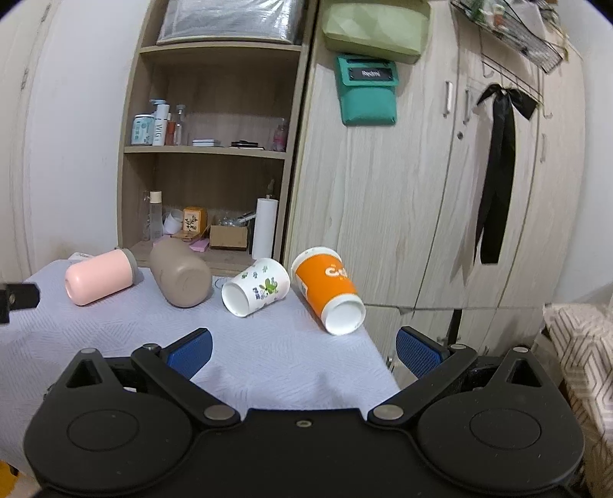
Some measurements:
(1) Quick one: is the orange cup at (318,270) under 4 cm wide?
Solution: No.
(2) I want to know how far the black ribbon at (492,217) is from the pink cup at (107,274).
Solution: 78.3 cm.
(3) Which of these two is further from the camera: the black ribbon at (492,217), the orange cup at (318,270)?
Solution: The black ribbon.
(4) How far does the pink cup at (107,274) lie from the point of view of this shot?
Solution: 33.3 cm.
